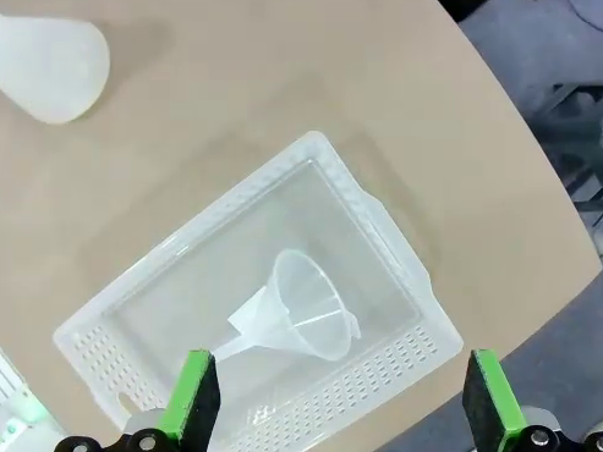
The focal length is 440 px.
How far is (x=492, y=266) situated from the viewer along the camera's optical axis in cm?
40.8

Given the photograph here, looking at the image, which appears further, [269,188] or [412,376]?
[269,188]

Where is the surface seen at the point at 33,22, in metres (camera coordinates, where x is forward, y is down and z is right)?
(0.281, -0.162, -0.214)

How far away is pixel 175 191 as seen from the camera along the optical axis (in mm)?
401

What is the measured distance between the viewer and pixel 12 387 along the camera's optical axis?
572 millimetres

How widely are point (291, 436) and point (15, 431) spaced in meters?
0.495

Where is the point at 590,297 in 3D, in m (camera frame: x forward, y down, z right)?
(1.351, 0.252, 1.042)

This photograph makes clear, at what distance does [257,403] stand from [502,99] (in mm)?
389

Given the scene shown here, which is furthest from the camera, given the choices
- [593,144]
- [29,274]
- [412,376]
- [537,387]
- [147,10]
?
[537,387]

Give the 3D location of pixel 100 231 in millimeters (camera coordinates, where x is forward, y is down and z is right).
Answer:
(406, 4, -197)

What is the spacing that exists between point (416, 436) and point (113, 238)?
4.376ft

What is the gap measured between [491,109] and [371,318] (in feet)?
0.765

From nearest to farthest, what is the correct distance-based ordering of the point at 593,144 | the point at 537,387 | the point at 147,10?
the point at 147,10 < the point at 593,144 < the point at 537,387

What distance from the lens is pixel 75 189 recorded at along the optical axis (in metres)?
0.400

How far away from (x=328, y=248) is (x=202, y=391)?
0.965ft

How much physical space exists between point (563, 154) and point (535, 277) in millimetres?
760

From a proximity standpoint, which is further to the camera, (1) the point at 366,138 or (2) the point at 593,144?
(2) the point at 593,144

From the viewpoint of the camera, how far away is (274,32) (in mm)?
382

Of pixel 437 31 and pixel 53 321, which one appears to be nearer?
pixel 437 31

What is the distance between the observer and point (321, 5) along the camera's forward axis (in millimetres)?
378

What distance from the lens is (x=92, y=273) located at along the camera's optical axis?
41.1 centimetres

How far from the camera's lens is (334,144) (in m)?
0.394

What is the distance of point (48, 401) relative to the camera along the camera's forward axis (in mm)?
428
